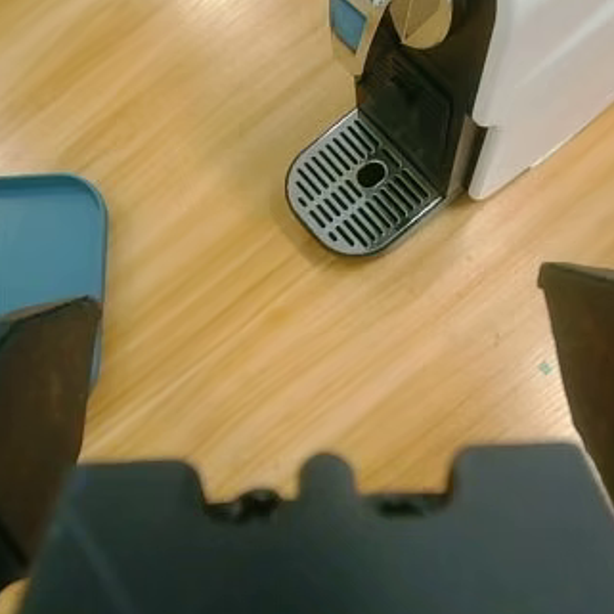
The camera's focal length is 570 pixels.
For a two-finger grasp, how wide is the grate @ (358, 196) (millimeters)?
82 mm
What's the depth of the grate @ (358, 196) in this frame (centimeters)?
The grate @ (358, 196) sits about 35.2 cm away.
